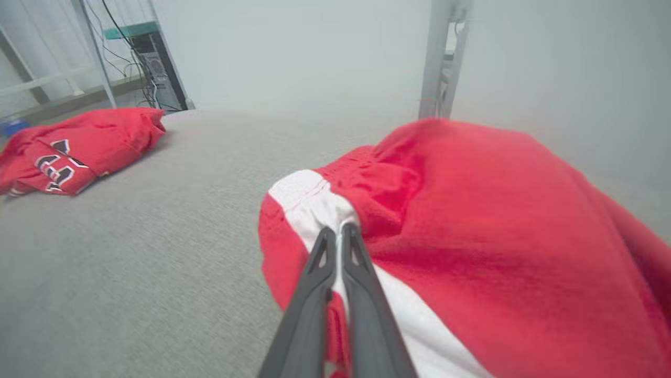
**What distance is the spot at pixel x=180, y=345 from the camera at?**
15.1 cm or so.

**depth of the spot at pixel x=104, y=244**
Close to 22.5 cm.

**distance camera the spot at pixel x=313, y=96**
Looks like 71.8 cm.

